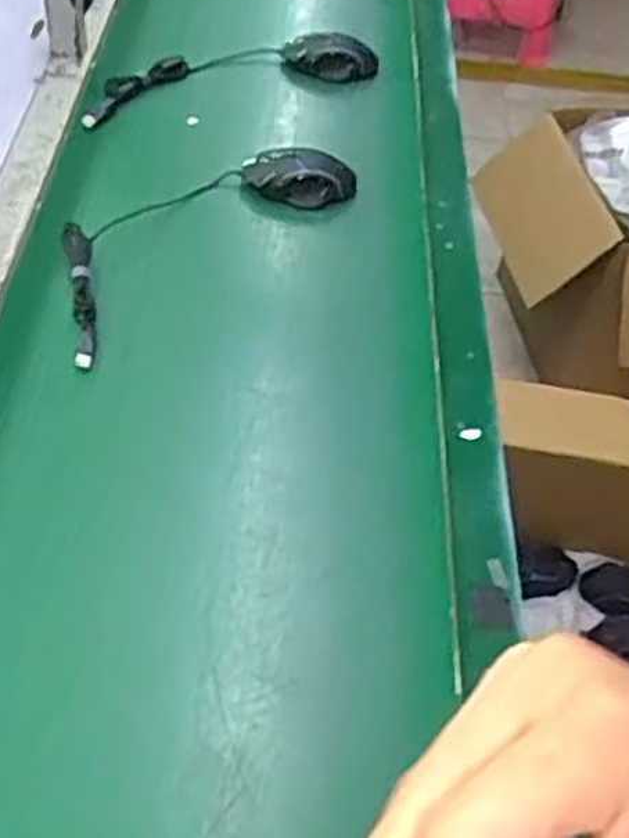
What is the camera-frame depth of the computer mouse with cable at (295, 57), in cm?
111.8
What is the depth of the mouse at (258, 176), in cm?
92.1
